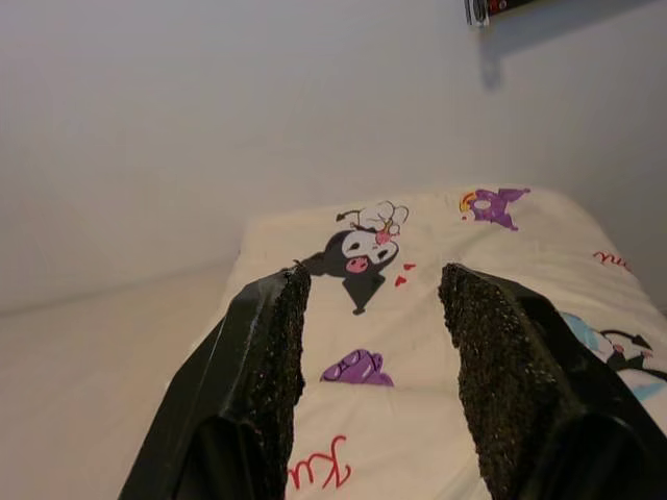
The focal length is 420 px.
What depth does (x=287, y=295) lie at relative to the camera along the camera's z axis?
8.7cm

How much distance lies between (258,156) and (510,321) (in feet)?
2.665

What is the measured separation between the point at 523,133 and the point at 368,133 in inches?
11.86

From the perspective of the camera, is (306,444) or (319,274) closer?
(306,444)

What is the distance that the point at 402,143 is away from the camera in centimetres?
81.3

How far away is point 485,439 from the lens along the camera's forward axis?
0.082m

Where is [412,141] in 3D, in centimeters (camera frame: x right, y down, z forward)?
(15.3, -20.5, 81.0)

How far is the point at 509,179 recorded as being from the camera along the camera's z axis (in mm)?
844

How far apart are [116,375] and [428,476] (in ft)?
2.104

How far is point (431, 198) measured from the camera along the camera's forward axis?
80.5 centimetres

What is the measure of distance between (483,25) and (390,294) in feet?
1.607

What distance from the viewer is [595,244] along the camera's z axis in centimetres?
63.1

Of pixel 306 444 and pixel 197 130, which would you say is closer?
pixel 306 444

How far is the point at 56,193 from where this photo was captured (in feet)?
2.962

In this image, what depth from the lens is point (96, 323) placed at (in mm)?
924

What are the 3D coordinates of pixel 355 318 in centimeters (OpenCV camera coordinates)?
(3.5, 10.4, 62.2)

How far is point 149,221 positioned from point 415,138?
1.939 feet

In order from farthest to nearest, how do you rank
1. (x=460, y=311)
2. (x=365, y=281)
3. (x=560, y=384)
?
(x=365, y=281)
(x=460, y=311)
(x=560, y=384)

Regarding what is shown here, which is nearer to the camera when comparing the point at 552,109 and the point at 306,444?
the point at 306,444

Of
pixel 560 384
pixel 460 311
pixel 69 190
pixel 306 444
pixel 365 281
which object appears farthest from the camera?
pixel 69 190

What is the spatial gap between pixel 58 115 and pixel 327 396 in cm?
77.6

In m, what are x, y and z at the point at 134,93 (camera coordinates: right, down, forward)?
(-0.376, -0.296, 0.803)

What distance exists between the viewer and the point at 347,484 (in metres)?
0.371
